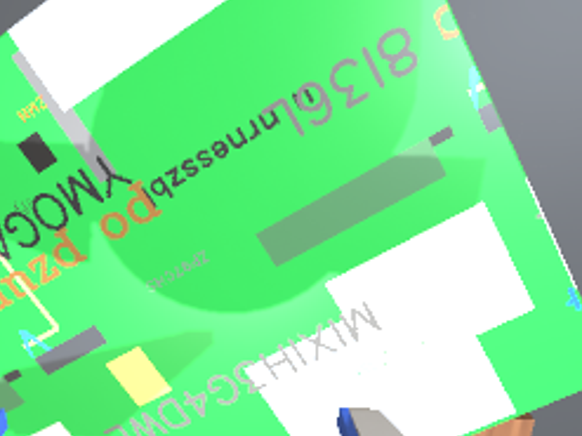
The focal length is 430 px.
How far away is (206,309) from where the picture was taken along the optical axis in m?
0.140

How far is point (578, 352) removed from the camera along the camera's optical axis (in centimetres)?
15.5

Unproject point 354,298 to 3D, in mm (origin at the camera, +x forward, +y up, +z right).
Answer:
(143, -26, 19)

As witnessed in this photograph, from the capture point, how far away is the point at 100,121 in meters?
0.119

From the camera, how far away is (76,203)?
12.5 cm

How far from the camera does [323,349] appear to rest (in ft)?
0.485

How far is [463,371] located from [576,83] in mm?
136

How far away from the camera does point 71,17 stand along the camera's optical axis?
11.0cm

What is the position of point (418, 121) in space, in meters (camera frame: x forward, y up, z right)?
(0.128, 0.027, 0.034)

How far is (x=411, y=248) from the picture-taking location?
0.139 m

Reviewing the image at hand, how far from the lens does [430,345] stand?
5.92 inches

